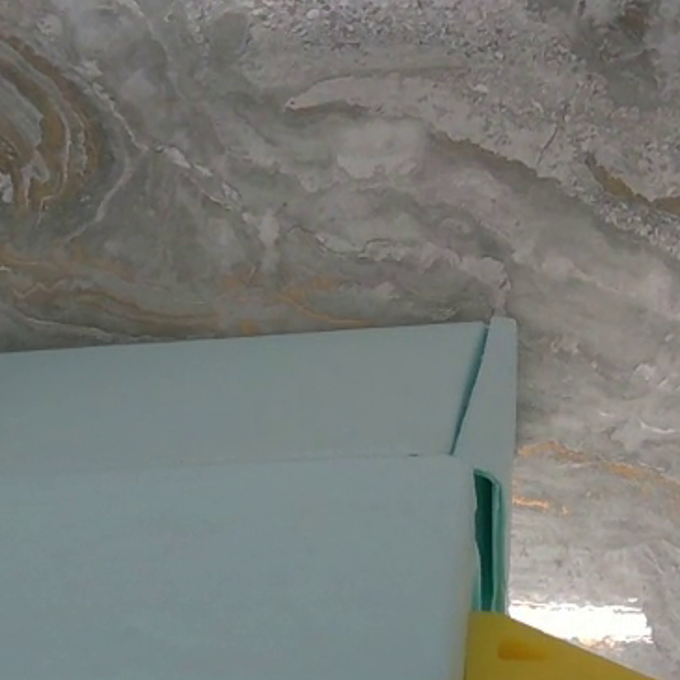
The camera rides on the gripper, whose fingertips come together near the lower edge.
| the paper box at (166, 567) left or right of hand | Left |
